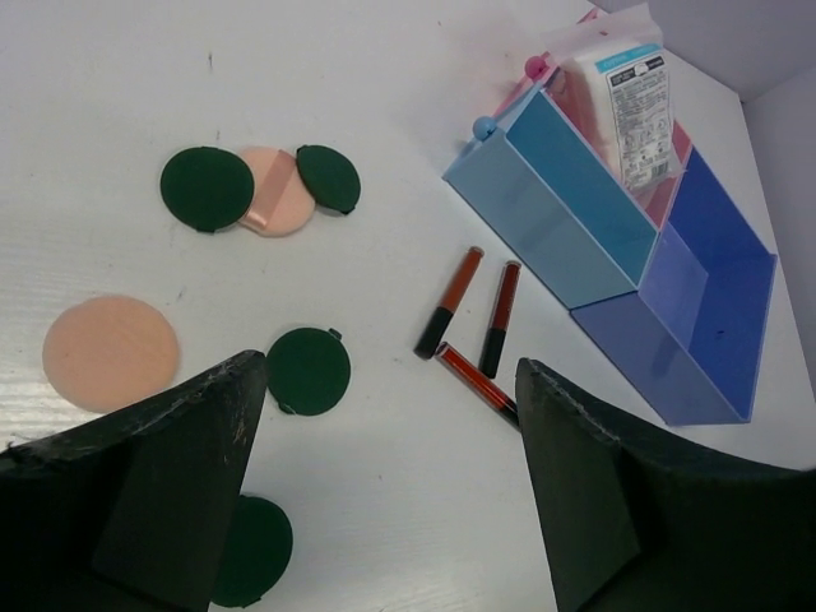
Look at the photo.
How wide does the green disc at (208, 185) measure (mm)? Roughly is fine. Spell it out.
fifty-one millimetres

